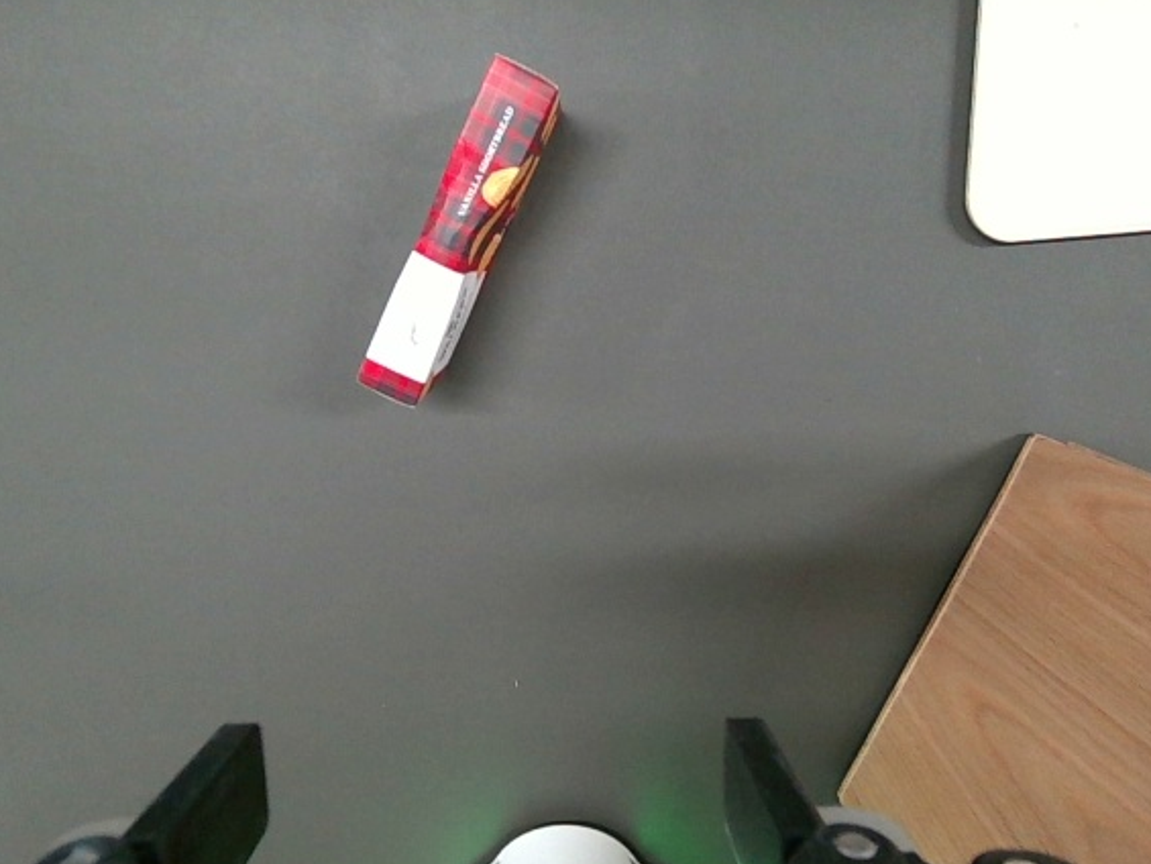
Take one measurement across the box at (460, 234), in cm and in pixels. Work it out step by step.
Physical span ≈ 21.7 cm
Opposite edges: (388, 395), (533, 72)
Span in pixels = √((533 − 388)² + (395 − 72)²) = 354 px
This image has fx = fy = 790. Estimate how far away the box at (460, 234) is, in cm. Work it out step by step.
Distance from the camera = focal length × physical span ÷ span in pixels = 790 × 21.7 ÷ 354 = 48.4 cm
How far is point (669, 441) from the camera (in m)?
0.613
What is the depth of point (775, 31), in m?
0.524
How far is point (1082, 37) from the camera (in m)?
0.521
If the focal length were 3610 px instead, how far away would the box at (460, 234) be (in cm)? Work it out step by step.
Distance from the camera = focal length × physical span ÷ span in pixels = 3610 × 21.7 ÷ 354 = 221.3 cm
